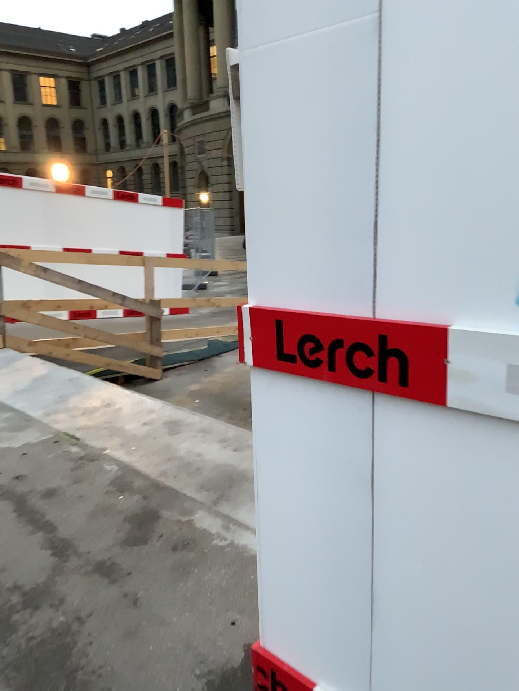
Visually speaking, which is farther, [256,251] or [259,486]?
[259,486]

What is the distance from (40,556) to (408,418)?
181 cm

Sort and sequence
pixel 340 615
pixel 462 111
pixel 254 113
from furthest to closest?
pixel 340 615 → pixel 254 113 → pixel 462 111

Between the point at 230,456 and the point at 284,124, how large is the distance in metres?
2.21

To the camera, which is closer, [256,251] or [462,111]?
[462,111]

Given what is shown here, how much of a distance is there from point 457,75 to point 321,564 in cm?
107

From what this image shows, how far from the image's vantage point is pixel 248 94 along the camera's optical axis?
49.3 inches

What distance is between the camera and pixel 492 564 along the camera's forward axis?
1042mm

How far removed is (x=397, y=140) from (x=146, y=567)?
1821mm

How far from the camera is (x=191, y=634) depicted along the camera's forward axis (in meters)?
1.84

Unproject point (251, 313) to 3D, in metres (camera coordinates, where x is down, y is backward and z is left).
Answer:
(-0.06, -1.38, 0.02)

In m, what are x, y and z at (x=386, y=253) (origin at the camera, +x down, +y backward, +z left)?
(-0.16, -1.07, -0.24)

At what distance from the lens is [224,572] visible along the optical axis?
2.13 meters

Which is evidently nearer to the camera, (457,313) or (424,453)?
(457,313)

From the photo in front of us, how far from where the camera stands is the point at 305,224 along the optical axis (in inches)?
47.6

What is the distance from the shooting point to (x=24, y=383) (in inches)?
175

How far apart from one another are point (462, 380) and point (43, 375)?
13.9 ft

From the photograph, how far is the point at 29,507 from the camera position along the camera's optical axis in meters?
2.69

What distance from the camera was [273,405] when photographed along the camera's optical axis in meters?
1.38

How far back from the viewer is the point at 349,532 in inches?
50.6

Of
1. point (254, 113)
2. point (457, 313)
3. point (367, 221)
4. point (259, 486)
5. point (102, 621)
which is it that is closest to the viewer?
point (457, 313)

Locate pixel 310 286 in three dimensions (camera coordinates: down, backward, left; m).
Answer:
(-0.11, -1.23, -0.11)

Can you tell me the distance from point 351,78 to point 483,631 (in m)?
1.07
